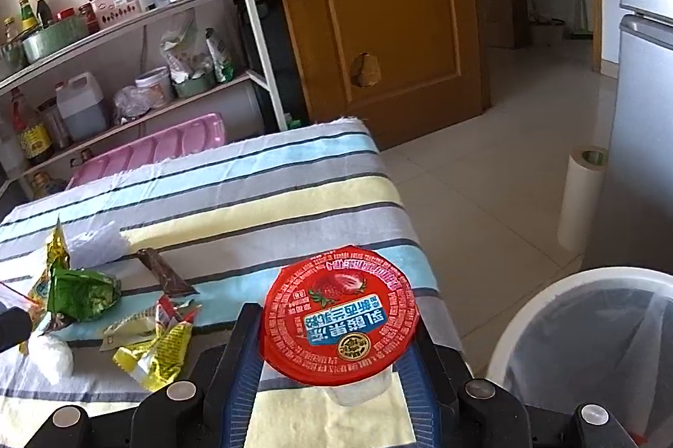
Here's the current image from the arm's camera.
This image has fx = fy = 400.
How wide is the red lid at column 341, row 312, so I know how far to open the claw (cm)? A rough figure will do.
approx. 4 centimetres
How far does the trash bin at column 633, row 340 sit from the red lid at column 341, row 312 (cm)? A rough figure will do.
approx. 33 centimetres
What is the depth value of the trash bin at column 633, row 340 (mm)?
approx. 267 millimetres
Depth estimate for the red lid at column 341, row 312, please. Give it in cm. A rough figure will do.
approx. 11 centimetres
